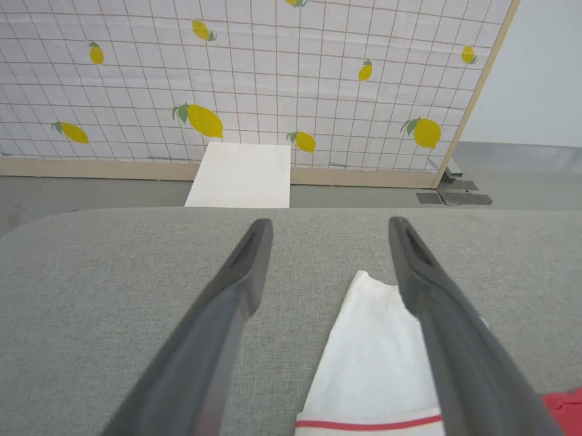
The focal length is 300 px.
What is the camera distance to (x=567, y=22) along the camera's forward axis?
71.4 centimetres

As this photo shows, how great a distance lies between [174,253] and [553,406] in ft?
1.073

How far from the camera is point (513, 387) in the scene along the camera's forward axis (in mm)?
50

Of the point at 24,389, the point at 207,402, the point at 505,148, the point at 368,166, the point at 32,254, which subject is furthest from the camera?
the point at 505,148

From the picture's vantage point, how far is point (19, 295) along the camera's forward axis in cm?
26.9

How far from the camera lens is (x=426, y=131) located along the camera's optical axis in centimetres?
77.9

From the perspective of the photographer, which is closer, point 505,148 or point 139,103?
point 139,103

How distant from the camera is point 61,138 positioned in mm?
816

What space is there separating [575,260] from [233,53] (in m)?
0.700

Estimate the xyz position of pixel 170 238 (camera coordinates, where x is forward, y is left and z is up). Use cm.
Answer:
(30.9, 12.0, -2.0)

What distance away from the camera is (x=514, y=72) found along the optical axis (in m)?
0.823

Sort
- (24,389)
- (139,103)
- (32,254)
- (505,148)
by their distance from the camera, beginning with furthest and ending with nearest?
1. (505,148)
2. (139,103)
3. (32,254)
4. (24,389)

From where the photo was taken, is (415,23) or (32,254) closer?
(32,254)

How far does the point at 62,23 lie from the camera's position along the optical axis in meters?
0.609

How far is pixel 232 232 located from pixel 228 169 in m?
0.459

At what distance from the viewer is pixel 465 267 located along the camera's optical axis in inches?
10.94

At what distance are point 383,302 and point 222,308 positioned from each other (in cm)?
20.5

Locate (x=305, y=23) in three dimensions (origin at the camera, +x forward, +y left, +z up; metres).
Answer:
(0.599, -0.031, 0.411)

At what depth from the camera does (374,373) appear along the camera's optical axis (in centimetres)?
20.8

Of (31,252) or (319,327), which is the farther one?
(31,252)

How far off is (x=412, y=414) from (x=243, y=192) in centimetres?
56.1

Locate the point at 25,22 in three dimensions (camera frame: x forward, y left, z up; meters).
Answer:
(0.606, 0.544, 0.402)
